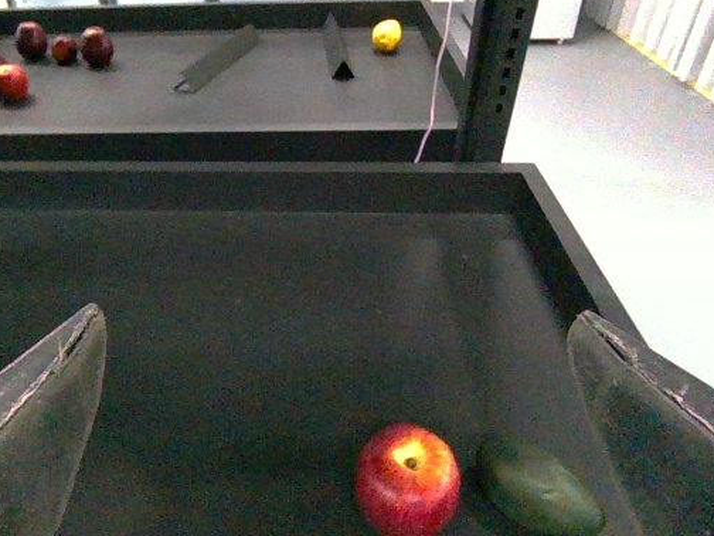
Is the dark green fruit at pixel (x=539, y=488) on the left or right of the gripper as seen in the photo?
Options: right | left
right
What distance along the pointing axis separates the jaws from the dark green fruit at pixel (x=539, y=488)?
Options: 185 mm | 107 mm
185 mm
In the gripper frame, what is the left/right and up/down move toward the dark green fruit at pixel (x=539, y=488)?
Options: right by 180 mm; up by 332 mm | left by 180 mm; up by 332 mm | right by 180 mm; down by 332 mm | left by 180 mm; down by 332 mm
right by 180 mm; down by 332 mm
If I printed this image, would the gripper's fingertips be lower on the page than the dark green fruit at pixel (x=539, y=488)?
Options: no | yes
no
